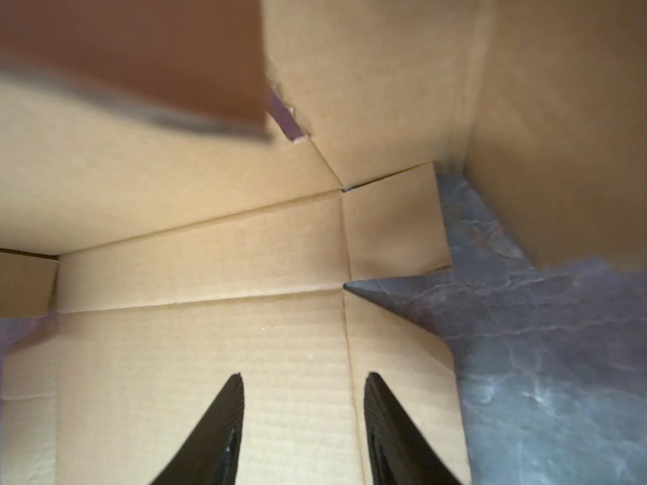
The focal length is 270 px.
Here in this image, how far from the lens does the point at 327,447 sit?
0.145 metres

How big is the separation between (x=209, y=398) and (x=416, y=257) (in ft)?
0.489

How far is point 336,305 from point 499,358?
0.242 ft

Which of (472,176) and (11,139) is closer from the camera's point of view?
(11,139)

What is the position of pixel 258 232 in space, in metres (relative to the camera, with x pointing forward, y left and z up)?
(0.165, 0.041, 0.006)

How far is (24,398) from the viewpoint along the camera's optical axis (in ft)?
0.771

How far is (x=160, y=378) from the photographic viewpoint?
0.600 ft

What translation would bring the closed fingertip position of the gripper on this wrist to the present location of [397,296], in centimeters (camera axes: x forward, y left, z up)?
(4.4, -4.5, 2.4)

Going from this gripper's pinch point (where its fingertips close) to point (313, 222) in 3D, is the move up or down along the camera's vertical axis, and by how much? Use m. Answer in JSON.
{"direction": "up", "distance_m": 0.059}

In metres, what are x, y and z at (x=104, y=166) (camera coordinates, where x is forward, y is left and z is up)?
(0.092, 0.080, 0.026)

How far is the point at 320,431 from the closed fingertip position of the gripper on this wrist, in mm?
69

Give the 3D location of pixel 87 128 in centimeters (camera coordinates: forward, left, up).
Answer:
(7.3, 6.9, 3.1)

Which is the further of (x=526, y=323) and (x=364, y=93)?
(x=526, y=323)

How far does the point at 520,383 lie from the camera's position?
123 mm

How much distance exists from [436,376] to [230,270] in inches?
4.89

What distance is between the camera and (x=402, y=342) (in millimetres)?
137

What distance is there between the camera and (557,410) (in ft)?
0.389

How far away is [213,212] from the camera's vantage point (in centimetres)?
16.3

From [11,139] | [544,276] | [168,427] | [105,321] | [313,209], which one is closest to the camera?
[11,139]

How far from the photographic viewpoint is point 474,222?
0.131 meters

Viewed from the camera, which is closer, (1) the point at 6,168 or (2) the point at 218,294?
(1) the point at 6,168

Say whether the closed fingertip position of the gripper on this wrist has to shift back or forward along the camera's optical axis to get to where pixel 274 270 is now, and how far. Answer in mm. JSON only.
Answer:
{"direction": "forward", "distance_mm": 65}

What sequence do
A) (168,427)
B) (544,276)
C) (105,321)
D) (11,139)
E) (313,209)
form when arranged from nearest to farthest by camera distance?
(11,139) → (544,276) → (313,209) → (168,427) → (105,321)

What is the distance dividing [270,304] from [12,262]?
0.745 ft

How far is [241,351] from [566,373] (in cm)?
15.4

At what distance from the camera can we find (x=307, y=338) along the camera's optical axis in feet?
0.498

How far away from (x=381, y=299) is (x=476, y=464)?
75 mm
